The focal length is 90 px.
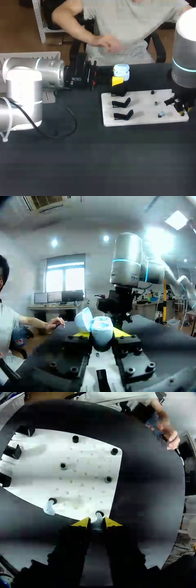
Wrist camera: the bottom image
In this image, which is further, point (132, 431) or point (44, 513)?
point (132, 431)

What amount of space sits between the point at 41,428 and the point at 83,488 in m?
0.193

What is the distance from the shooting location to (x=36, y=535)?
12.0cm

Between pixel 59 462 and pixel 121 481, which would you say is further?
pixel 121 481

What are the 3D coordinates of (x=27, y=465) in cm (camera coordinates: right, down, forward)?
(-13.9, -4.6, 12.3)

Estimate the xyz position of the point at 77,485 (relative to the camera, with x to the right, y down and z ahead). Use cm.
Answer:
(-3.4, -0.9, 14.4)

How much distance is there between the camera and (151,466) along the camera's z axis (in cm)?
19.6

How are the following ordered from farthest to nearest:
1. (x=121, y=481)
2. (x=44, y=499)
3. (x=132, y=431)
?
(x=132, y=431) → (x=121, y=481) → (x=44, y=499)

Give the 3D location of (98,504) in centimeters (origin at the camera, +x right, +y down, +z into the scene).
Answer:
(0.1, 2.5, 14.9)

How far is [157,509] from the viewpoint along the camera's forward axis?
0.189m

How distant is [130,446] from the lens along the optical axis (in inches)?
7.32

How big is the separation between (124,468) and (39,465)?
0.560 feet

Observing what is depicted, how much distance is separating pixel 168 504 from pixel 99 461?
9.69 inches

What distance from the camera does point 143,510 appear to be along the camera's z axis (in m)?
0.177

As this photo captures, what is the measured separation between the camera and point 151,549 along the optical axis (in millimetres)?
177

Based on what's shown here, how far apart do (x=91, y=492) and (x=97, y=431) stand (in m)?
0.143

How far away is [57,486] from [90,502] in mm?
64

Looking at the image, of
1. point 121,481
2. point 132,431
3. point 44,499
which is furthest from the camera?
point 132,431

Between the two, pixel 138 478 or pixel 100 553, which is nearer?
pixel 100 553

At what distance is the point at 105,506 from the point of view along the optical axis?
15.2cm

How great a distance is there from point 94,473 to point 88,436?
0.090 meters

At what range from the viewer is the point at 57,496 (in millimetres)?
135

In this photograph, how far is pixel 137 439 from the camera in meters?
0.196
